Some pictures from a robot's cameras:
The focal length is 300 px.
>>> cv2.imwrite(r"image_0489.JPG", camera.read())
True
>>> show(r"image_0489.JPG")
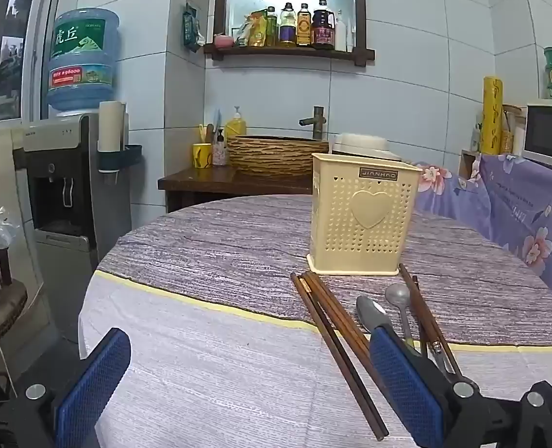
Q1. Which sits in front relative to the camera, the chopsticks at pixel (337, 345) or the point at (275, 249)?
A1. the chopsticks at pixel (337, 345)

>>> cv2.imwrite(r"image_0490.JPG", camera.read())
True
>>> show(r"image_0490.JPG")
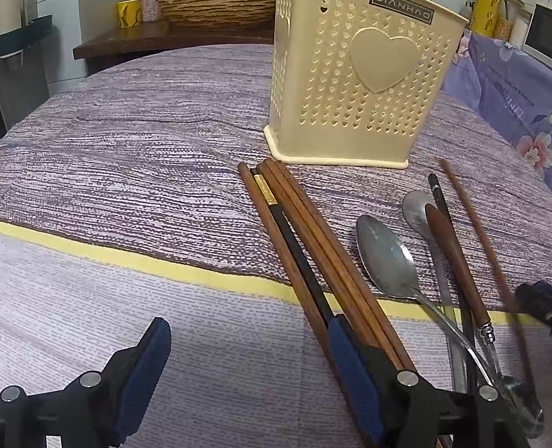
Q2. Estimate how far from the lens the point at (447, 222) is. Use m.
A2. 0.186 m

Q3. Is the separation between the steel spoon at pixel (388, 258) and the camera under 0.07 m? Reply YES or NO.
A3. NO

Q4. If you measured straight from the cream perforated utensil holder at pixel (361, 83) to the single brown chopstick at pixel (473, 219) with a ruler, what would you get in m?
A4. 0.153 m

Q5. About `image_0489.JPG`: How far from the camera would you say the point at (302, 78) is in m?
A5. 1.252 m

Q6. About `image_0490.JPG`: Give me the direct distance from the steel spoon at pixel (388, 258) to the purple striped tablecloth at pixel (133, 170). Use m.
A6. 0.185 m

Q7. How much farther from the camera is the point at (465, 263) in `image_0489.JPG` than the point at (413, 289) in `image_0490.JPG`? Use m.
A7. 0.292 m

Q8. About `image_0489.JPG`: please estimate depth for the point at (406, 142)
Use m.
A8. 1.279 m

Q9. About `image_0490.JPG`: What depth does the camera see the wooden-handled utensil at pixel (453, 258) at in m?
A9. 0.174 m

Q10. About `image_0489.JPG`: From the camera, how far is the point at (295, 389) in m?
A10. 0.208 m

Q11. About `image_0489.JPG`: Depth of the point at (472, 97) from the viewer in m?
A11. 1.146 m

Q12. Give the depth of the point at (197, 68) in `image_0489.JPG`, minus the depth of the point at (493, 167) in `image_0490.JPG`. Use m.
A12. 0.874 m

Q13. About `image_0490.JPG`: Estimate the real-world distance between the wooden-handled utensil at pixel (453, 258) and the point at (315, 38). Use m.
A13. 0.168 m

